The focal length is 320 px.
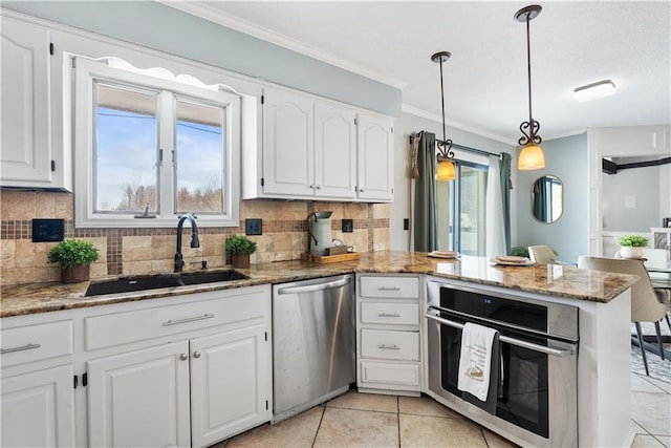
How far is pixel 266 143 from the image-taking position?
227cm

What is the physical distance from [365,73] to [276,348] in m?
2.35

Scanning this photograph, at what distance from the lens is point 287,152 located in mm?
2361

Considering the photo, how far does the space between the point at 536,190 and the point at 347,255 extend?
4167 mm

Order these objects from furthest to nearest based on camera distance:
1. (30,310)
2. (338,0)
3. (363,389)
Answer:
(363,389), (338,0), (30,310)

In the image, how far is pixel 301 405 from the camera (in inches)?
78.9

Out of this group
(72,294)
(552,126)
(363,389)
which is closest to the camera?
(72,294)

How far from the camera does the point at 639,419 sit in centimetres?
197

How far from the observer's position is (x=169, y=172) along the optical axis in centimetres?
212

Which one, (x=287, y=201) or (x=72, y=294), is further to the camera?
(x=287, y=201)

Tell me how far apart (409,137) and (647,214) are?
209 inches

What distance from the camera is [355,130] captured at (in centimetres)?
276

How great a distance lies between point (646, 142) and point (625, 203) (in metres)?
1.85

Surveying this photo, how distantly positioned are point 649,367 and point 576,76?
2.58 meters

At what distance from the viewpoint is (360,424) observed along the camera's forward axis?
75.4 inches

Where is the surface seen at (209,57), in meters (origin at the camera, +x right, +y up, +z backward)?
(-0.80, 1.06, -2.03)

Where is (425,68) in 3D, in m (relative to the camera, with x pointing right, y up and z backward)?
(0.78, 1.36, -2.79)

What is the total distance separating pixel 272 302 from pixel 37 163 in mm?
1332

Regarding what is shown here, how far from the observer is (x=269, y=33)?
224 centimetres

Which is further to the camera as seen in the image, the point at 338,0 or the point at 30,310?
the point at 338,0

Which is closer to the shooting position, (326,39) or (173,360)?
(173,360)

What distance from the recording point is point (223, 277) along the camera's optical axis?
7.04 ft

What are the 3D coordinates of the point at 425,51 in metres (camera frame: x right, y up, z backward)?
(0.70, 1.35, -2.50)
